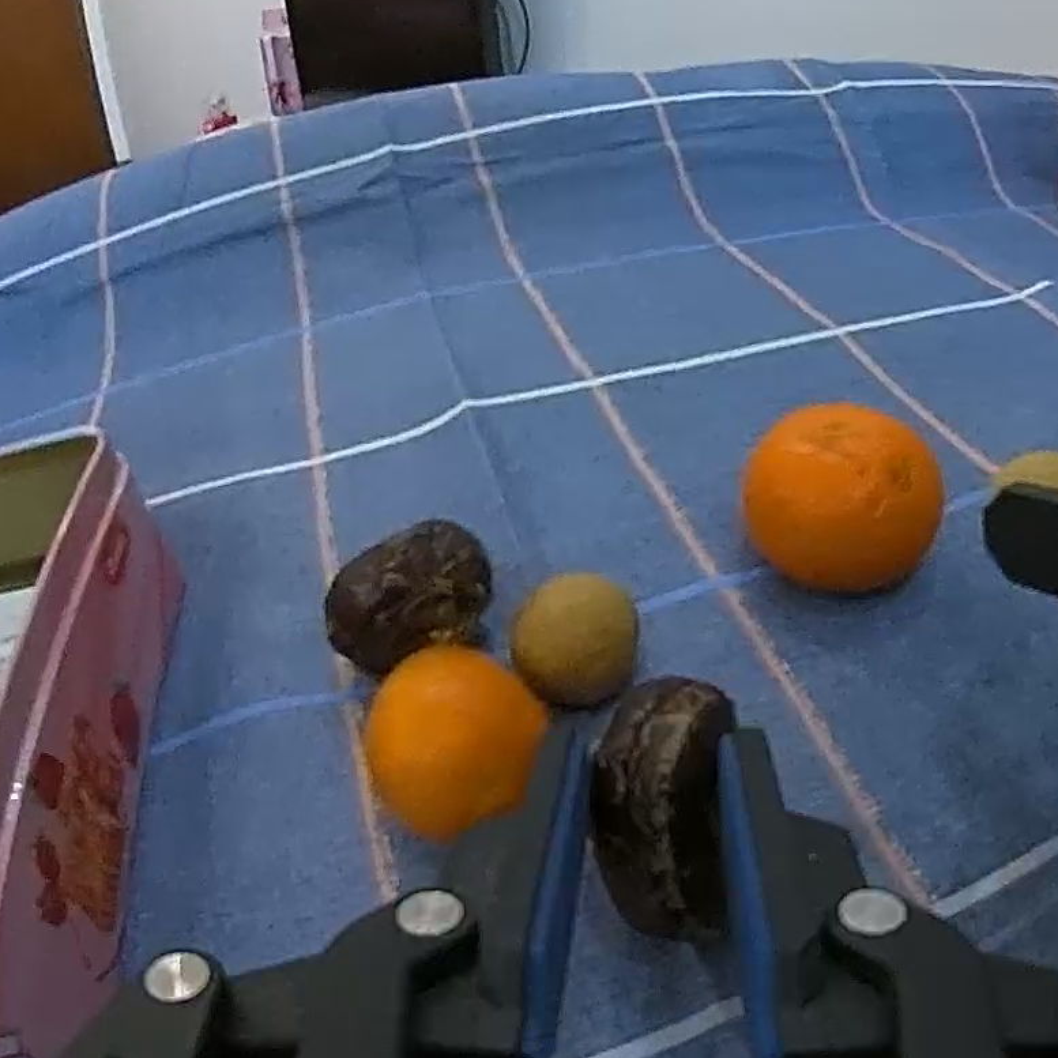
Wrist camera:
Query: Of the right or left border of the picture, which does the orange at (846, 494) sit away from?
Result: left
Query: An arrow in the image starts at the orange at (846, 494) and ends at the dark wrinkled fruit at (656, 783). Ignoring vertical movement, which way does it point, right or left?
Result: left
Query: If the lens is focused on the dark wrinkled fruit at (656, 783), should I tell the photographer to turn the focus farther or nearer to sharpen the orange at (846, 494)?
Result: farther
